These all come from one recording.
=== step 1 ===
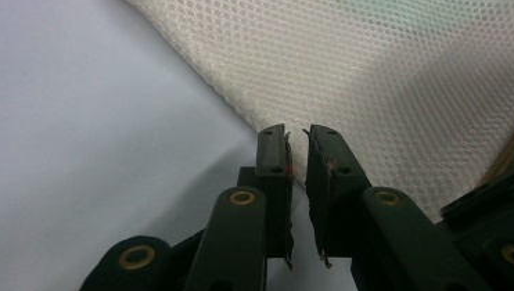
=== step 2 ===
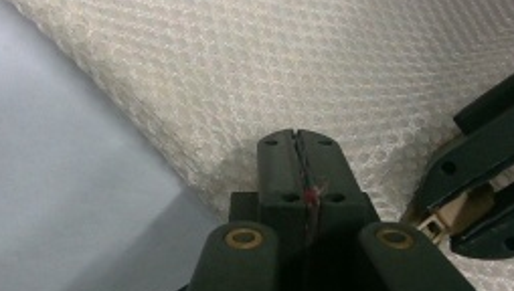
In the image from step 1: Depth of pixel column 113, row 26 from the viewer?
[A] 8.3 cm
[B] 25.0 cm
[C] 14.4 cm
C
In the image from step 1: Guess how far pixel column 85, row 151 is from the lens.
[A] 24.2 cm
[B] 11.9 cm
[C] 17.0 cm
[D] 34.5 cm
B
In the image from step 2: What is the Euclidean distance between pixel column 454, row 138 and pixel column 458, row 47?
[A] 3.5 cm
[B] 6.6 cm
A
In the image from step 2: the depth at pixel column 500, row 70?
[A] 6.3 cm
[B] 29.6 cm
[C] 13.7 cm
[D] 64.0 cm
C
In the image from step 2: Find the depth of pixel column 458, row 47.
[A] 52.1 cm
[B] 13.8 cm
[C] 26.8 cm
B
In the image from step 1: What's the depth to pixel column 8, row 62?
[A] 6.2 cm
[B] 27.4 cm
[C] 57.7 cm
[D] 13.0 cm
D
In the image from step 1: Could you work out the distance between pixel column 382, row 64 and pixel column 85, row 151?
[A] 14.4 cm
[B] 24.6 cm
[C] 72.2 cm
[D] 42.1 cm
A
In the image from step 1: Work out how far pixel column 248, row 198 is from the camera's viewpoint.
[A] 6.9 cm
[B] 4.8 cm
A
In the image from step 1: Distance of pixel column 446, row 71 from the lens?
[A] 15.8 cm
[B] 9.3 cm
A
